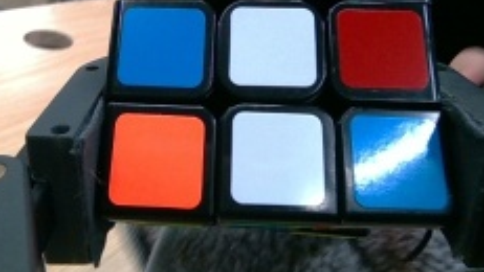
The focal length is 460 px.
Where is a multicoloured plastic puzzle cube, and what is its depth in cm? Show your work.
Pixel: (271, 130)
Edge pixels: (109, 65), (436, 76)
Span in the image = √((436 − 109)² + (76 − 65)²) = 327 px
Real span ≈ 6.2 cm
Depth = focal length × real span ÷ span in the image = 460 × 6.2 ÷ 327 = 8.7 cm
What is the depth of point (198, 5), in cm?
9.2
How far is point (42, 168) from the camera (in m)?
0.074
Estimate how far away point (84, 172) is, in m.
0.075
